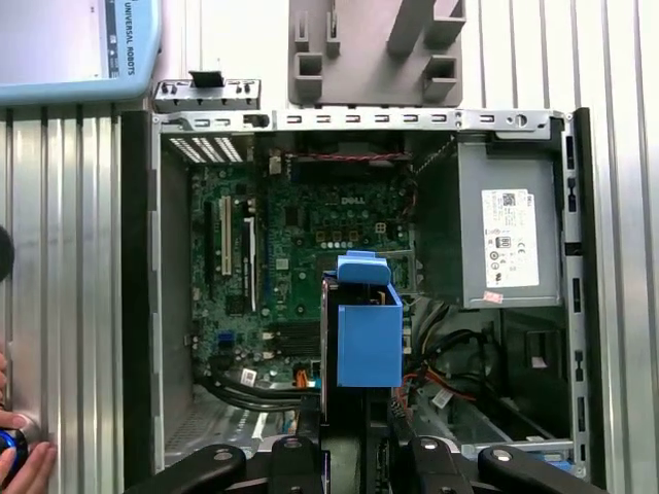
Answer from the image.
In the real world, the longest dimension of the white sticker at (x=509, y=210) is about 3 inches.
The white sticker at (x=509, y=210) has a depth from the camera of 13 inches.
